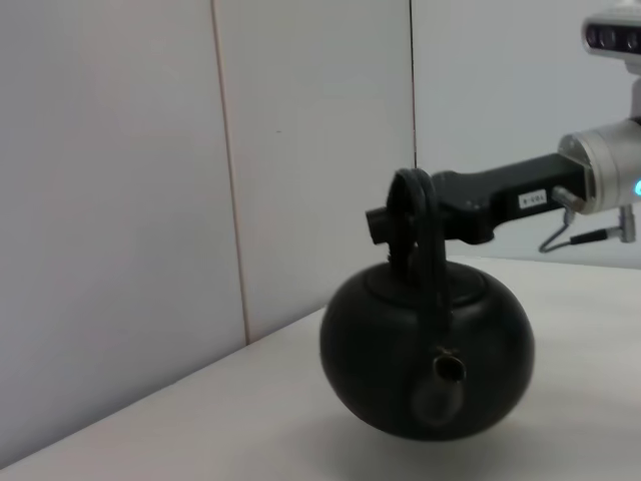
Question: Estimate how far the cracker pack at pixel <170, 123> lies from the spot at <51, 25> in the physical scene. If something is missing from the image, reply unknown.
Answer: unknown

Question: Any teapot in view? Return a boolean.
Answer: True

